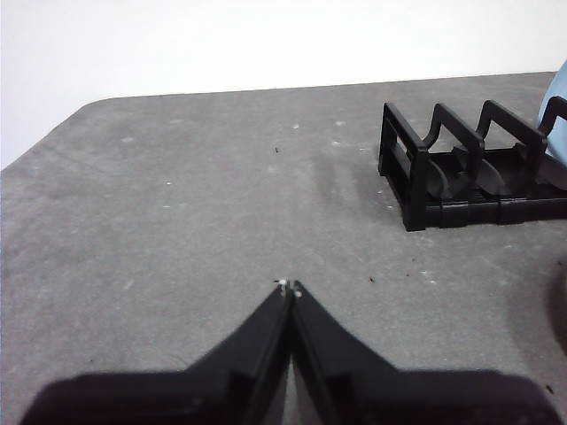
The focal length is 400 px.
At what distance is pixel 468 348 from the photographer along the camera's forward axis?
250 mm

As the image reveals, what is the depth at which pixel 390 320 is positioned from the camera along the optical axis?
27.2 centimetres

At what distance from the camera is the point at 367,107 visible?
25.13 inches

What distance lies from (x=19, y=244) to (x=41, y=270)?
0.054m

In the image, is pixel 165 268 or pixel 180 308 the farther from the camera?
pixel 165 268

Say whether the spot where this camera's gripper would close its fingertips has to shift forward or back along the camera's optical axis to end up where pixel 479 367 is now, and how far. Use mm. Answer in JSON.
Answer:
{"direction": "forward", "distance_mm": 106}

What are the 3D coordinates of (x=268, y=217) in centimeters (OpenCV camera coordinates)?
(-2.0, 0.4, 38.3)

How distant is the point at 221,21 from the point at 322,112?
0.248 metres

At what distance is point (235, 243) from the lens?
1.151 feet

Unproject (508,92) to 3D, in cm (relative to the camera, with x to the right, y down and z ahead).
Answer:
(35.8, -19.8, 66.5)

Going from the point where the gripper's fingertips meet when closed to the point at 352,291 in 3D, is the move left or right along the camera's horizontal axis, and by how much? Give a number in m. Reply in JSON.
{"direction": "right", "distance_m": 0.046}

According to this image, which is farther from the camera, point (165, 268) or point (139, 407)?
point (165, 268)

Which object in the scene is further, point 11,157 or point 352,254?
point 11,157

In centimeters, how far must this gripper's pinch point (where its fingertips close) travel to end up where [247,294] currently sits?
17.0

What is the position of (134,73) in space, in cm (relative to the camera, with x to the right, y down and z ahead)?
(-28.1, -25.3, 72.9)

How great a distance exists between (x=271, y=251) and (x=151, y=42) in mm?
543

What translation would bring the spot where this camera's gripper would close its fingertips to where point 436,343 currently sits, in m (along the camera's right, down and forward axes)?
(0.092, 0.055, 0.121)

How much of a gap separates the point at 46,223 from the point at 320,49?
0.540 m

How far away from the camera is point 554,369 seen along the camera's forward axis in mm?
235

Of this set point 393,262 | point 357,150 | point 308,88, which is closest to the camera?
point 393,262

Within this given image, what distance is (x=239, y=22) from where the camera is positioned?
69.8cm

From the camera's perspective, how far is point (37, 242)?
365 mm

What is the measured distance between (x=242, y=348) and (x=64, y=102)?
80.9cm

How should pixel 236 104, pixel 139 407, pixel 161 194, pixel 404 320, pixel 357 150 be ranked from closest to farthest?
pixel 139 407 < pixel 404 320 < pixel 161 194 < pixel 357 150 < pixel 236 104

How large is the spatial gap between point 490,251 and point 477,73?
56.2cm

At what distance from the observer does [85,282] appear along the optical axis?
31.7 centimetres

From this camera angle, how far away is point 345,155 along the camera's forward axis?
49.5 cm
